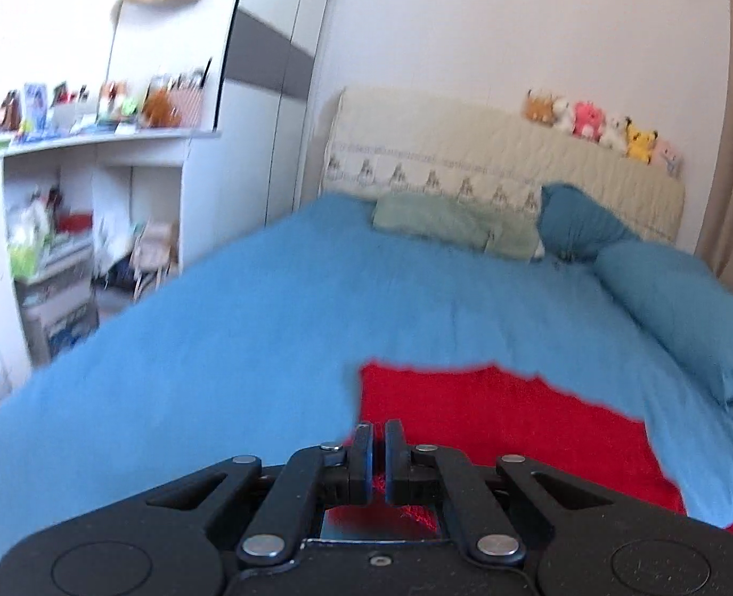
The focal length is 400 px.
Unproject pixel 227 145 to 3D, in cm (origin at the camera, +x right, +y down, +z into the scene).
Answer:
(-44.9, -50.1, 116.1)

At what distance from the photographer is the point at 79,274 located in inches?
38.62

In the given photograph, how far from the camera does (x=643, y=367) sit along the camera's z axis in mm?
718

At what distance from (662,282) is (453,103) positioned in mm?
1237

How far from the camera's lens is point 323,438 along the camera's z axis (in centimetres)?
42.6

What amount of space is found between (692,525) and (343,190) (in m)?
1.90

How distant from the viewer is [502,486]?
0.276 ft

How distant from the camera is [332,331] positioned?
67.4 centimetres

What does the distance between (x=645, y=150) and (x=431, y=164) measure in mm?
1155

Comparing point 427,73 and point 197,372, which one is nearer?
point 197,372

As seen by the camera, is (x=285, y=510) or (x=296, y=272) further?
(x=296, y=272)

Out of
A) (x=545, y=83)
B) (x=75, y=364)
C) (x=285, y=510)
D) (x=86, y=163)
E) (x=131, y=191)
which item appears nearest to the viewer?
(x=285, y=510)

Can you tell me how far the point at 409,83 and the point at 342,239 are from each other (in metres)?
1.07

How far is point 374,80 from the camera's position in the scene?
1.78 m

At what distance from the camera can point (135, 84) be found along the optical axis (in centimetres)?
96.5

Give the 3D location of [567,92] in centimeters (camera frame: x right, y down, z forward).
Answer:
(98.0, -106.7, 161.1)

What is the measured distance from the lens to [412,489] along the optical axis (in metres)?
0.09

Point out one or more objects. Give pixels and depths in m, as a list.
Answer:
- green pillow (454, 221): 1.434 m
- small red knitted garment (497, 413): 0.519 m
- blue bed sheet (214, 354): 0.545 m
- cream headboard cover (491, 146): 1.684 m
